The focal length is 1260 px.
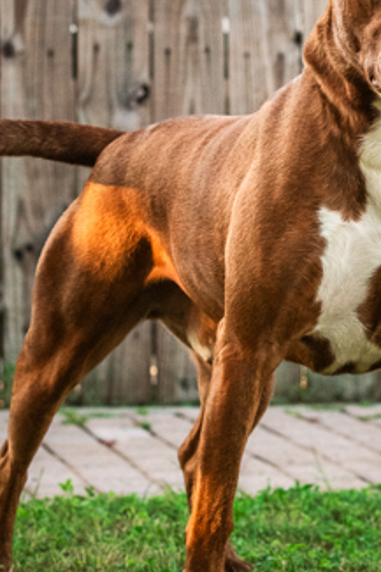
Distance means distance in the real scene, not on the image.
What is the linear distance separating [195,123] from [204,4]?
2222 mm

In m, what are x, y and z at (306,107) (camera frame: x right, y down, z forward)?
(0.27, -0.42, 2.91)

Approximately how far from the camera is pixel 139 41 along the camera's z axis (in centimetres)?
567

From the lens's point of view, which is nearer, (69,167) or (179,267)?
(179,267)

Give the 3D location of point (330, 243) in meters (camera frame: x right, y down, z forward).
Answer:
(0.31, -0.10, 2.78)

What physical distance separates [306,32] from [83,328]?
9.00 ft

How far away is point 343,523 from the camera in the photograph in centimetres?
397

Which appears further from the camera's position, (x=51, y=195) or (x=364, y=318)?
(x=51, y=195)

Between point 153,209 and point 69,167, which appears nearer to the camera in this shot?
point 153,209

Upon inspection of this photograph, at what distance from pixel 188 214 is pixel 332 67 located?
2.05 ft

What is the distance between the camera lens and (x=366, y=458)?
491 centimetres

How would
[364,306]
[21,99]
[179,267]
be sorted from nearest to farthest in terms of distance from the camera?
[364,306], [179,267], [21,99]

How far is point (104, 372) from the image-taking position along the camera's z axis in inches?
229

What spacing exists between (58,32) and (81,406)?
171 cm

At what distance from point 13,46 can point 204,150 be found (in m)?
2.50

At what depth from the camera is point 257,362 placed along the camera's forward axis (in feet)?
9.38

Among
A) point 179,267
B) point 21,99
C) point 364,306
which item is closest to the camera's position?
point 364,306

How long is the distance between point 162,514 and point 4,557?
2.46ft

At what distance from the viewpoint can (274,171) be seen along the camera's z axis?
9.42ft

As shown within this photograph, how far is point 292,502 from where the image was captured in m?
4.20

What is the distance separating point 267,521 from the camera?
395 centimetres

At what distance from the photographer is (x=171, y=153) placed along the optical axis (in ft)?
11.4

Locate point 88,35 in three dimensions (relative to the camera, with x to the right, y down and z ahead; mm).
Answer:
(-461, -1130, 5641)
